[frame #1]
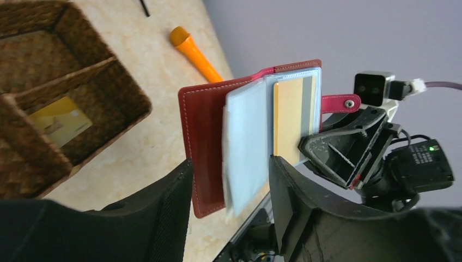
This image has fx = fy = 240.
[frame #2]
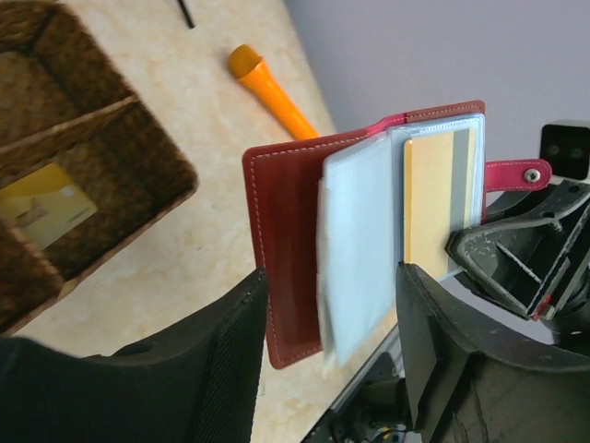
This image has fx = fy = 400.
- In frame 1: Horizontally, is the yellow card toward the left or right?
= left
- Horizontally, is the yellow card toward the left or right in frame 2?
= left
